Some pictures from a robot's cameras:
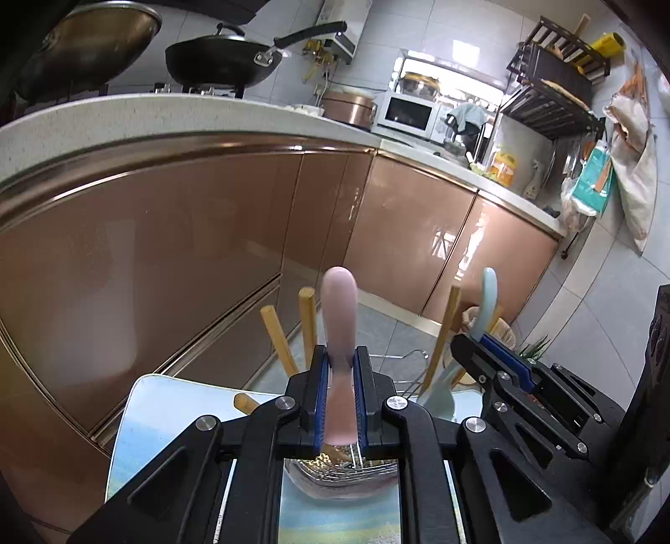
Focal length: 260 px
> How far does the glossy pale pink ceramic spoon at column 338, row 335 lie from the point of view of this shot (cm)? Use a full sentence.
The distance from the camera to the glossy pale pink ceramic spoon at column 338, row 335 is 11 centimeters.
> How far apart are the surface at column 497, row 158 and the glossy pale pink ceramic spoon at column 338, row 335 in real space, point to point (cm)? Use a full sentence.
distance from the surface at column 497, row 158 to the glossy pale pink ceramic spoon at column 338, row 335 is roughly 153 centimeters
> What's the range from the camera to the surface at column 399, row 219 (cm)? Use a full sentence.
The depth at the surface at column 399, row 219 is 105 centimeters.
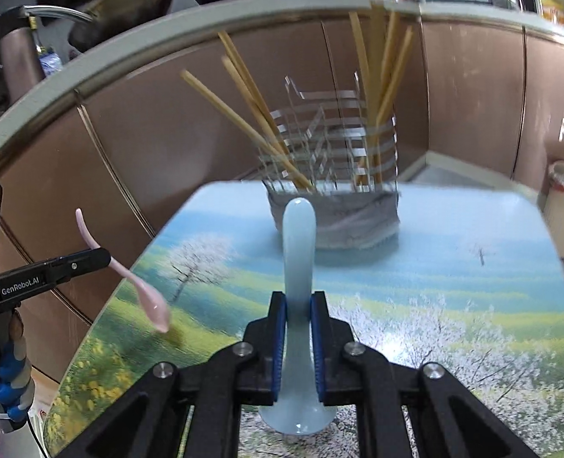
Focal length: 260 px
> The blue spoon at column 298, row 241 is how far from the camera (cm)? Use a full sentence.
From the lens, the blue spoon at column 298, row 241 is about 11 centimeters away.
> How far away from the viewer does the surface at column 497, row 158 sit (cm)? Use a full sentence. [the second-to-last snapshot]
Seen from the camera, the surface at column 497, row 158 lies at a depth of 112 centimeters.
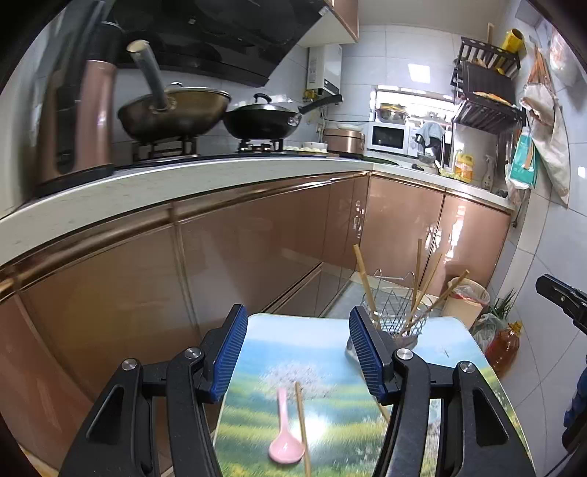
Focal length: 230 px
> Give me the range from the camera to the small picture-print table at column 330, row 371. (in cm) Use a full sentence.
The small picture-print table at column 330, row 371 sits 38 centimeters from the camera.
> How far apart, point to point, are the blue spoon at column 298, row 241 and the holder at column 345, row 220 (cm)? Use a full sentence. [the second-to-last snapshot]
The 3D distance between the blue spoon at column 298, row 241 and the holder at column 345, row 220 comes to 15 centimeters.
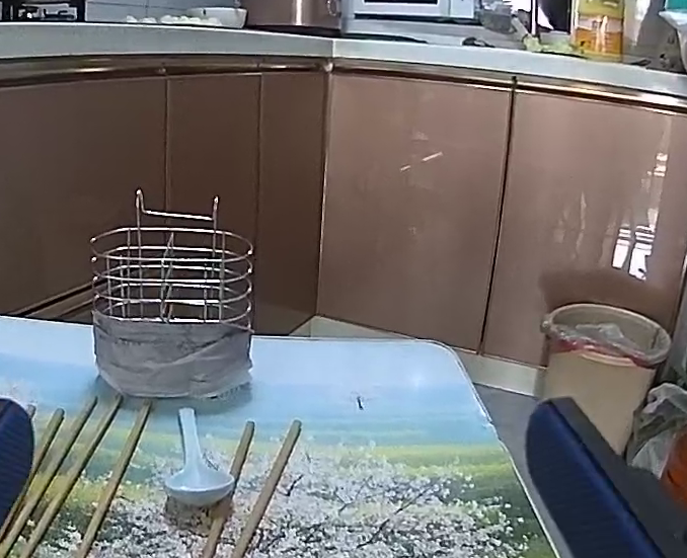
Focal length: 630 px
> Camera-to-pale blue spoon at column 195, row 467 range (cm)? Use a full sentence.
From the look of it, the pale blue spoon at column 195, row 467 is 45 centimeters from the camera.
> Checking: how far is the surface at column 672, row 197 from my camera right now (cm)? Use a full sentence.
The photo places the surface at column 672, row 197 at a depth of 118 centimeters.
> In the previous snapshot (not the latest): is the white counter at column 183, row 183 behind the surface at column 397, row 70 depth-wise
No
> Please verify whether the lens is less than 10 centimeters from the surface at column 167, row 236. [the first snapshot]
No
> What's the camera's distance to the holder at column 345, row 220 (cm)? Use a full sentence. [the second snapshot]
From the look of it, the holder at column 345, row 220 is 24 centimeters from the camera.
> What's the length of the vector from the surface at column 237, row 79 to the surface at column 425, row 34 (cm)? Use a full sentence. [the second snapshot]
The surface at column 237, row 79 and the surface at column 425, row 34 are 100 centimeters apart.
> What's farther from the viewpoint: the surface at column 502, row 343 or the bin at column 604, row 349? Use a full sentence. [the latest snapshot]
Out of the surface at column 502, row 343 and the bin at column 604, row 349, the one further from the camera is the surface at column 502, row 343.
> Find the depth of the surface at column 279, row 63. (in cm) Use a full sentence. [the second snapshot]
From the lens, the surface at column 279, row 63 is about 48 centimeters away.
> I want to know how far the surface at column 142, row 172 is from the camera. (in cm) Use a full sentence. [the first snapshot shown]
From the lens, the surface at column 142, row 172 is about 19 centimeters away.
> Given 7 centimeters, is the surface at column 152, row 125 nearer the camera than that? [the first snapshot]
No
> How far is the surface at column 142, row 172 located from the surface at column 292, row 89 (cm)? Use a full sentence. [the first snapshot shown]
Going straight from the surface at column 142, row 172 to the surface at column 292, row 89 covers 124 centimeters.
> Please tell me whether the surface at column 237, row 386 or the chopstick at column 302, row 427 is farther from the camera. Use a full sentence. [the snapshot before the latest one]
Seen from the camera, of the surface at column 237, row 386 and the chopstick at column 302, row 427 the further one is the surface at column 237, row 386.
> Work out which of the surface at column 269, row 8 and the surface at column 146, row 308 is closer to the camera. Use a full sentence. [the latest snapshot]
Looking at the surface at column 269, row 8 and the surface at column 146, row 308, what sits nearer the lens is the surface at column 146, row 308.
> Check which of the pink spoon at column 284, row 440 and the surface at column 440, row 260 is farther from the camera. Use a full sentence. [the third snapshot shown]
Between the pink spoon at column 284, row 440 and the surface at column 440, row 260, the one lying at greater depth is the surface at column 440, row 260.
